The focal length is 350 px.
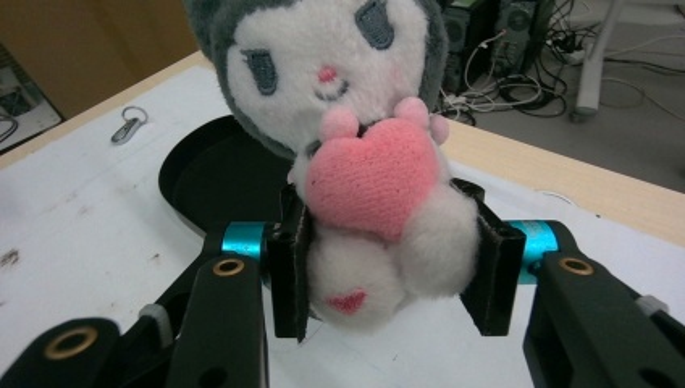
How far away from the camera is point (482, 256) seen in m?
0.08

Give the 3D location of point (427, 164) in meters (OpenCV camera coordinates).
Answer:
(0.019, -0.007, 0.078)

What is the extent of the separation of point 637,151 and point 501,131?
429 millimetres

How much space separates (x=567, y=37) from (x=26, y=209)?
2.03 m

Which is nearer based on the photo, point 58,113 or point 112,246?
point 112,246

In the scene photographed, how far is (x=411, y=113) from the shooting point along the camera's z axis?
0.279 ft

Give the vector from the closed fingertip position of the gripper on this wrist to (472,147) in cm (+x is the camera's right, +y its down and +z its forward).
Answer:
(13.5, -5.7, 27.5)

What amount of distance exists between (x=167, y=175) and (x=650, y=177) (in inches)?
53.57

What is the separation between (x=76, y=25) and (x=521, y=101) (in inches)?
74.94

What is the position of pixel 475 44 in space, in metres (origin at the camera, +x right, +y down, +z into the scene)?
(0.541, -0.604, 1.418)

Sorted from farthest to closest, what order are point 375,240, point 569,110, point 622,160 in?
1. point 569,110
2. point 622,160
3. point 375,240

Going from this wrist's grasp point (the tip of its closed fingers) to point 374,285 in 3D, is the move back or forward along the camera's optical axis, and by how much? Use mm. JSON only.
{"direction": "back", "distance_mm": 31}

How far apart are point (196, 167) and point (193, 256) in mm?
123

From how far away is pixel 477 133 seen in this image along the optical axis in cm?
40.4

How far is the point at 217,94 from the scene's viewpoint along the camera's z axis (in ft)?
1.65

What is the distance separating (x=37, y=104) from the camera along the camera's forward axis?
2037 mm

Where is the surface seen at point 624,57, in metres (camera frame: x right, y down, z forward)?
(1.259, -0.607, 1.556)

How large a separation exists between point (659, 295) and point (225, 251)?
29.6 centimetres

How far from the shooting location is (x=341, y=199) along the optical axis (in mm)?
76

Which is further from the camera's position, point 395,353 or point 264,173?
point 264,173

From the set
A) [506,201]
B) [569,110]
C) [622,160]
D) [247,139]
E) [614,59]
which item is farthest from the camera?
[614,59]

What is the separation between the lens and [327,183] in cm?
7.6

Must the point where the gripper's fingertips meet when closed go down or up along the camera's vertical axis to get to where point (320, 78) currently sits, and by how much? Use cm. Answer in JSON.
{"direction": "up", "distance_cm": 3.4}

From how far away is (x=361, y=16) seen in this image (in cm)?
8.2

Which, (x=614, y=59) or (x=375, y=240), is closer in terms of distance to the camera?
(x=375, y=240)

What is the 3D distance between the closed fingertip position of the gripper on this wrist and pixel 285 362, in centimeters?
17.5

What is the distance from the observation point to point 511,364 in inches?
8.70
